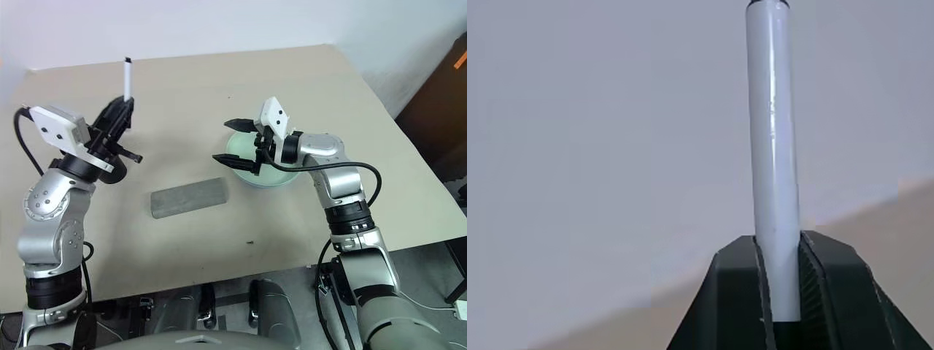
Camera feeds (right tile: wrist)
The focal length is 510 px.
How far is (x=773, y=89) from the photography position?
9.8 cm

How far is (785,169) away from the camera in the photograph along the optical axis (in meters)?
0.093

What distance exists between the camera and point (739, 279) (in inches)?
2.86

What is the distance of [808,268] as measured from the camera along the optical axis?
3.06 inches

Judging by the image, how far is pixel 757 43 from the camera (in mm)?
102

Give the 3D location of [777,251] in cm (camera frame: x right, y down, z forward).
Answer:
(1.3, 1.3, 8.7)

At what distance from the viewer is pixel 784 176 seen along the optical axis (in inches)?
3.66

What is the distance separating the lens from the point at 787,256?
0.086 metres

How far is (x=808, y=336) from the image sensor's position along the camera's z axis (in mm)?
73

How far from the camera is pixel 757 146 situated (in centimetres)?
9.7
